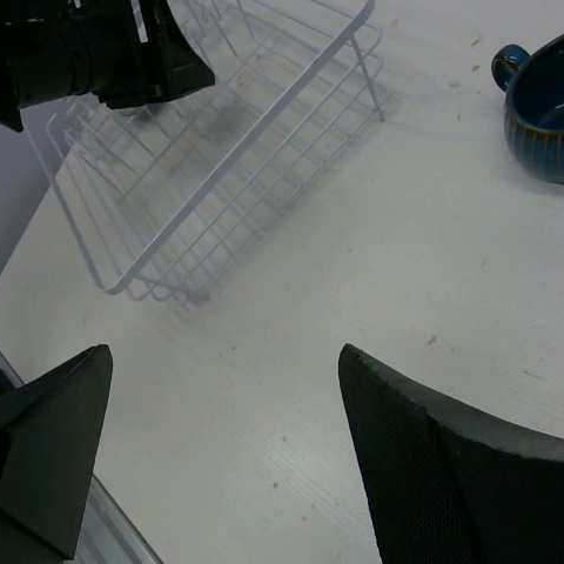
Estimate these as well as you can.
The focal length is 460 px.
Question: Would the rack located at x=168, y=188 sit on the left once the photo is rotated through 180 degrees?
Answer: No

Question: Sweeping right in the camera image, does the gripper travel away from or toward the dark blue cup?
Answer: Toward

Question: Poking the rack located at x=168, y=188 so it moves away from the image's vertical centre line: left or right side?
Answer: Right

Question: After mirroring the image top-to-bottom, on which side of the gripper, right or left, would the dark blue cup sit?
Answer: Right

